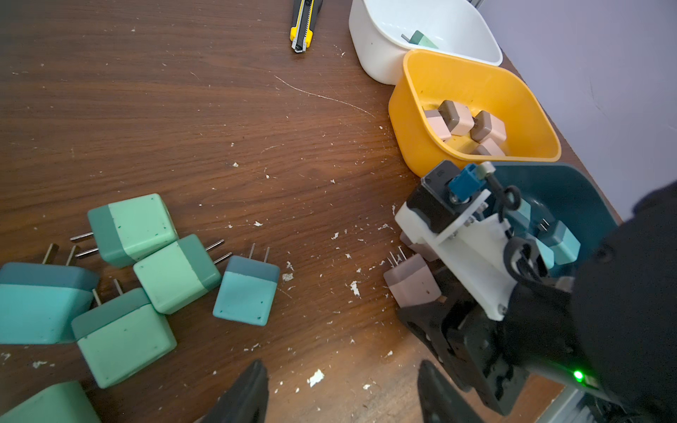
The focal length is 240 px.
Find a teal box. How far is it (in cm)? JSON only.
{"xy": [248, 288], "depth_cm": 18.8}
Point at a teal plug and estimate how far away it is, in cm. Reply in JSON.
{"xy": [60, 404], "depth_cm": 13.6}
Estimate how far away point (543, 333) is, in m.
0.129
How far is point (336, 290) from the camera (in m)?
0.235
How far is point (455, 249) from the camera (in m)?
0.157
